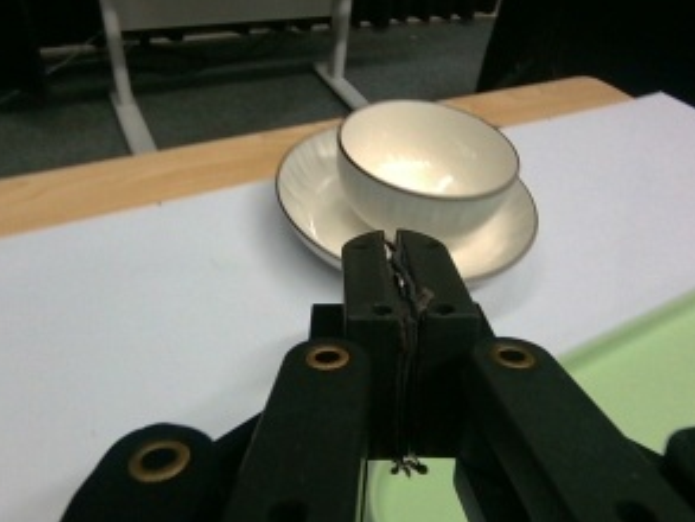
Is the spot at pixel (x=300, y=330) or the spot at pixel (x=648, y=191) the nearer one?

spot at pixel (x=300, y=330)

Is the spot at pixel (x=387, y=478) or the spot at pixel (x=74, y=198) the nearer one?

spot at pixel (x=387, y=478)

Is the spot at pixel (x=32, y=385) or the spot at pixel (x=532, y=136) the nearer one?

spot at pixel (x=32, y=385)

